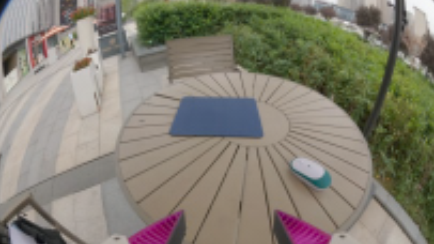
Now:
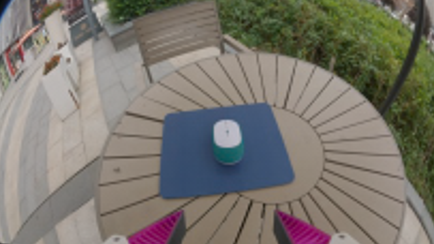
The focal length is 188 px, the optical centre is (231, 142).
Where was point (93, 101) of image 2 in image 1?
[114, 108]
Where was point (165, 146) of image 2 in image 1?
[179, 111]
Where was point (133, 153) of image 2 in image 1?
[155, 113]
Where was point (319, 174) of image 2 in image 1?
[283, 136]
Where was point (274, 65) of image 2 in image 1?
[266, 80]
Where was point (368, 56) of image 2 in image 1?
[362, 91]
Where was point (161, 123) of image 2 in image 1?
[178, 101]
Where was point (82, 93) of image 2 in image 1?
[104, 99]
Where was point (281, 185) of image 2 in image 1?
[252, 137]
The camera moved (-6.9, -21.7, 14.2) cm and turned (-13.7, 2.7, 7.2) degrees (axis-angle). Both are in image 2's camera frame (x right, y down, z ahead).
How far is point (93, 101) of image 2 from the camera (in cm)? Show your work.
In image 1: (114, 108)
Lens distortion: too large to triangulate
Depth by eye ≈ 158.8 cm
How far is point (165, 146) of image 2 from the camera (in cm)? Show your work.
In image 1: (179, 111)
Lens distortion: small
Corrected for the turn = (179, 111) rotated by (13.7, -2.7, -7.2) degrees = (159, 69)
Disparity in y = 69 − 146 = -77 px
Pixels from centre = 69 − 142 = -73 px
Depth = (focal length × move down − pixels from centre × move ahead) / disparity = (188 × (-21.7) − (-73) × 14.2) / (-77) = (-4079.6 − (-1036.6)) / (-77) = -3043 / (-77) = 39.5 cm
